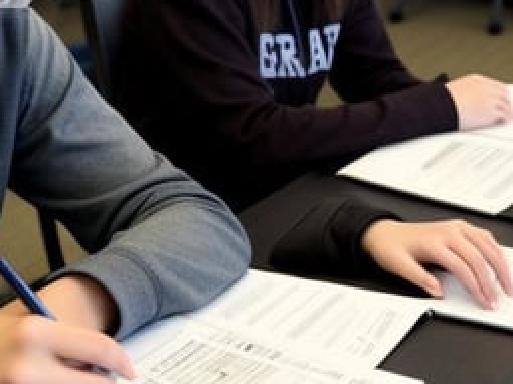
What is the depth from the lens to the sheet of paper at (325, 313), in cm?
99.5
